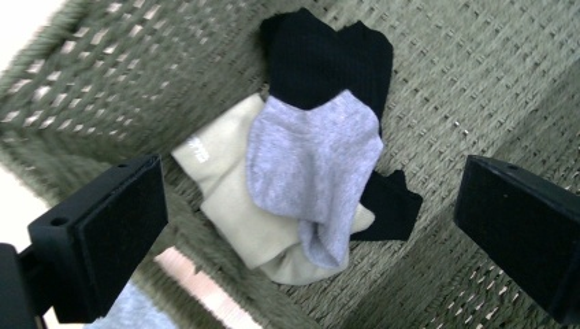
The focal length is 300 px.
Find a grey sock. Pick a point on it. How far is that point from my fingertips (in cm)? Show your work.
Where the fingertips would meet: at (316, 170), depth ≈ 11.2 cm
Grey sock: at (315, 147), depth ≈ 16.6 cm
Forward = object depth − fingertip depth = 16.6 − 11.2 = 5.4 cm
Right of the fingertips ≈ 0.4 cm
Down from the fingertips ≈ -1.2 cm
Distance = √(forward² + right² + down²) = √(5.4² + 0.4² + (-1.2)²) = 5.5 cm
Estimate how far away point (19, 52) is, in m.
0.120
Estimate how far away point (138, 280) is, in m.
0.118
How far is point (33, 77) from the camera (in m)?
0.127
